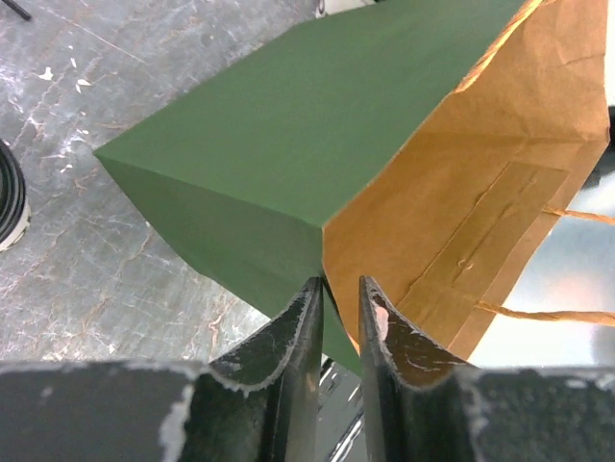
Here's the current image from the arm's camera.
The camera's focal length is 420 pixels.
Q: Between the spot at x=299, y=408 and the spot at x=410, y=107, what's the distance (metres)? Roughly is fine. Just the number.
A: 0.12
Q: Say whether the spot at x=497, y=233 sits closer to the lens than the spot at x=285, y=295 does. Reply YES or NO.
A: NO
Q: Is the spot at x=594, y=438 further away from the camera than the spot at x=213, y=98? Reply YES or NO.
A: NO
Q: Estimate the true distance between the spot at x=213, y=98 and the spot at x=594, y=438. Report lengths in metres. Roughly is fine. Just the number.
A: 0.28
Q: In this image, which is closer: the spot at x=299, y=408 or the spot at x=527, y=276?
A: spot at x=299, y=408
